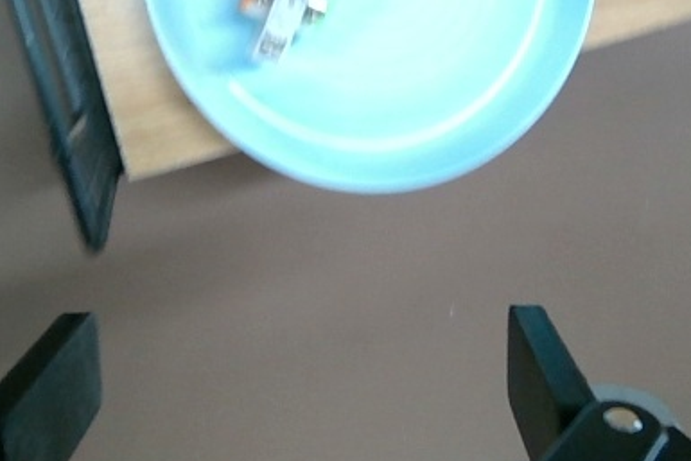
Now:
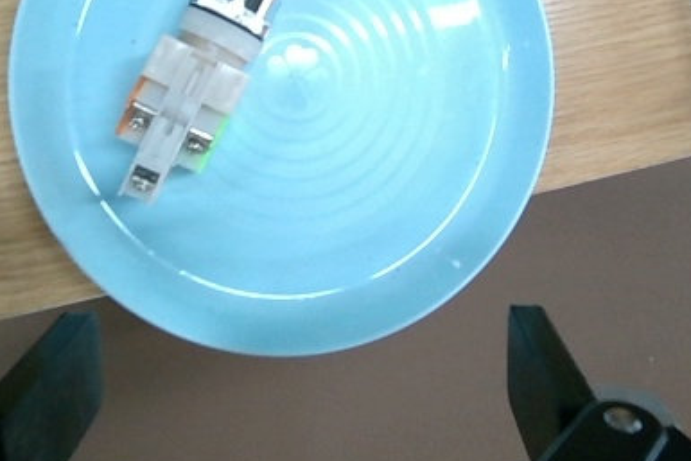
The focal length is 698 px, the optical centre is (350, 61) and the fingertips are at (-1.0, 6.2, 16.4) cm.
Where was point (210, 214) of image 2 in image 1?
[316, 77]
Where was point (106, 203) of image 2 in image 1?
[229, 71]
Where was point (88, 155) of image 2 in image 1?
[208, 31]
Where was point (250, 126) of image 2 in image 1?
out of view
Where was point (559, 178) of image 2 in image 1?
[596, 37]
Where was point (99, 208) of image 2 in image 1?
[224, 76]
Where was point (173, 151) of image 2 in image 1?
[296, 21]
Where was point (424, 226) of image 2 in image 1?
[487, 84]
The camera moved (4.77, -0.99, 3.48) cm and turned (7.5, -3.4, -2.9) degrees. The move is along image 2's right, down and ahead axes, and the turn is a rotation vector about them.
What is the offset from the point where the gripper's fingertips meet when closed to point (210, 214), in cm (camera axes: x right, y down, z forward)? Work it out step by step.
Match in image 1: (316, 77)
Lens distortion: small
With the camera's turn undone = (316, 77) rotated by (-7.5, 3.4, 2.9) degrees = (354, 168)
Shift in x = 354 − 210 = 144 px
Pixels from centre = 354 − 350 = 4 px
Depth = (focal length × move right − pixels from centre × move ahead) ÷ shift = (698 × 4.77 − 4 × 3.48) ÷ 144 = (3329.46 − 13.92) ÷ 144 = 3315.54 ÷ 144 = 23.0 cm
Right of the camera = (x − centre x) × depth ÷ focal length = (210 − 350) × 23.0 ÷ 698 = -4.6 cm
Down from the camera = (y − centre y) × depth ÷ focal length = (214 − 61) × 23.0 ÷ 698 = 5.0 cm
Offset = (right, down, depth) − fingertips = (-4.6, 5.0, 23.0) − (-1.0, 6.2, 16.4) = (-3.6, -1.2, 6.6) cm
Between the fingers? no
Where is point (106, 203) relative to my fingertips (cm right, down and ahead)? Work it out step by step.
Match in image 1: (229, 71)
Lens distortion: small
With the camera's turn undone = (229, 71) rotated by (-7.5, 3.4, 2.9) degrees = (268, 157)
Shift in x = 268 − 106 = 162 px
Pixels from centre = 268 − 350 = -82 px
Depth = (focal length × move right − pixels from centre × move ahead) ÷ shift = (698 × 4.77 − (-82) × 3.48) ÷ 162 = (3329.46 − (-285.36)) ÷ 162 = 3614.82 ÷ 162 = 22.3 cm
Right of the camera = (x − centre x) × depth ÷ focal length = (106 − 350) × 22.3 ÷ 698 = -7.8 cm
Down from the camera = (y − centre y) × depth ÷ focal length = (203 − 61) × 22.3 ÷ 698 = 4.5 cm
Offset = (right, down, depth) − fingertips = (-7.8, 4.5, 22.3) − (-1.0, 6.2, 16.4) = (-6.8, -1.7, 5.9) cm
Between the fingers? no
